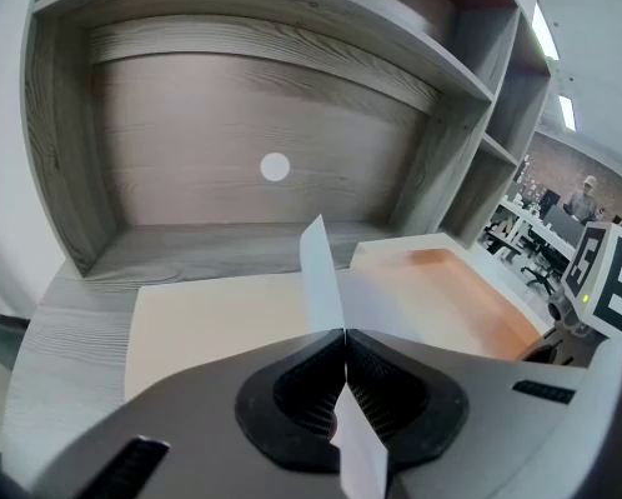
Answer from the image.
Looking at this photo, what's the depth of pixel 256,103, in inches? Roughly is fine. 9 inches or so.
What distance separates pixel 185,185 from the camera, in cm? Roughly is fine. 29 centimetres or so.
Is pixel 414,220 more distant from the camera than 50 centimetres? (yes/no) no
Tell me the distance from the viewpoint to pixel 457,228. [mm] 485 millimetres from the camera.
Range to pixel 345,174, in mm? It's about 349 millimetres away.
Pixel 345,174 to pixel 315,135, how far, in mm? I'd say 98 millimetres.
